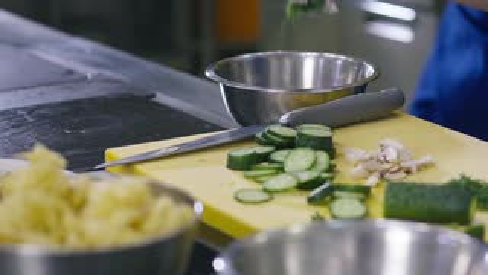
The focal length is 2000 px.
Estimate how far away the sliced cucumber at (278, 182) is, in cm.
180.5
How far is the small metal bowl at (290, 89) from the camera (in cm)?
211.8
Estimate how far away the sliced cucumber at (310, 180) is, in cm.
180.8
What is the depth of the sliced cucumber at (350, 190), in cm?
178.4
